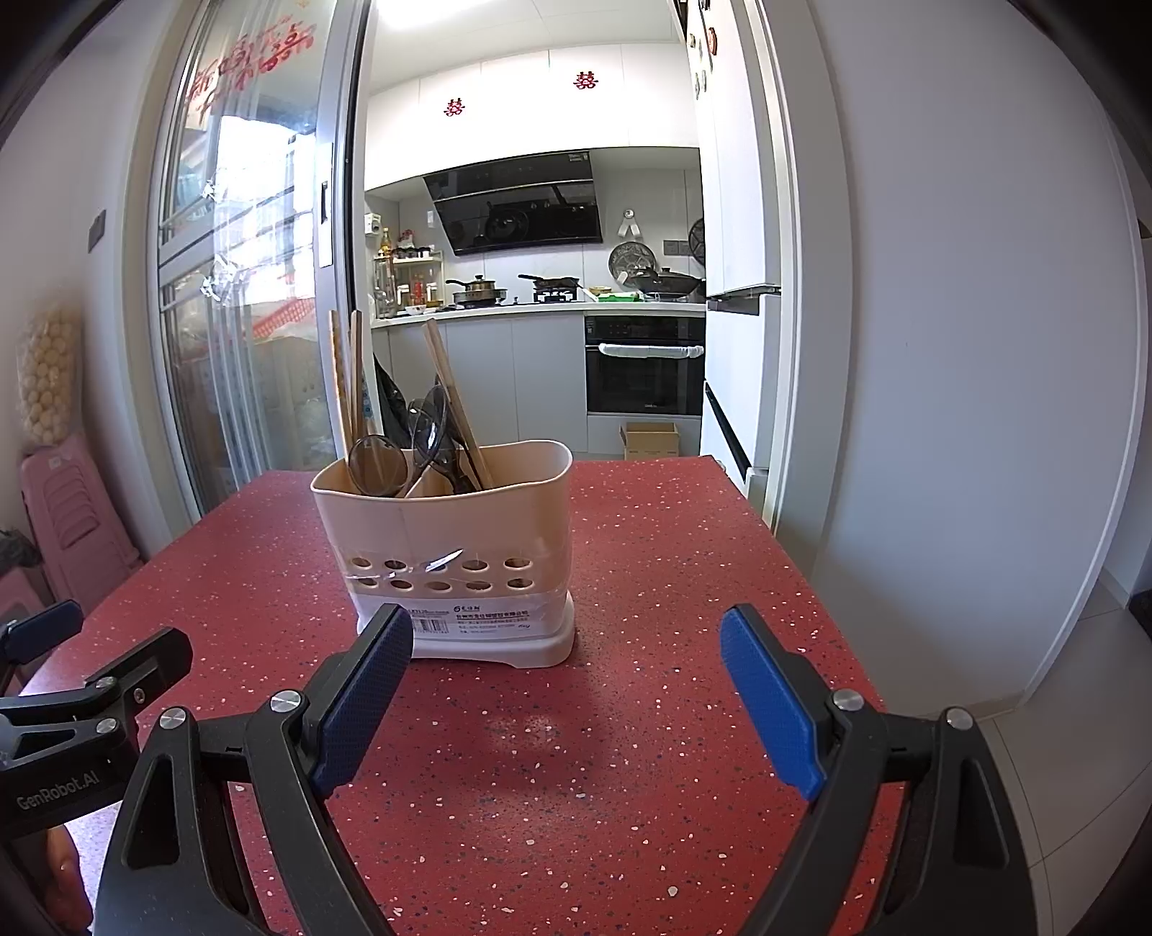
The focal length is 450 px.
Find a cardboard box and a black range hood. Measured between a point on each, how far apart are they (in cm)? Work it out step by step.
Cardboard box: at (650, 440), depth ≈ 187.2 cm
Black range hood: at (515, 206), depth ≈ 208.1 cm
Offset in the image plane ≈ 150.4 cm
Depth offset = 208.1 - 187.2 = 20.9 cm
Distance = √(offset in the image plane² + depth offset²) = √(150.4² + 20.9²) = 151.8 cm
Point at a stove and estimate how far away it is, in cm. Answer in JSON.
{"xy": [556, 295], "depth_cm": 207.4}
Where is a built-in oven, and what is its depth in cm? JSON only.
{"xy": [645, 361], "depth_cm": 190.4}
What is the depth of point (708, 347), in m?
1.294
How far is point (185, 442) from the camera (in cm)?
82.4
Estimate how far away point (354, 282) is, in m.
0.593
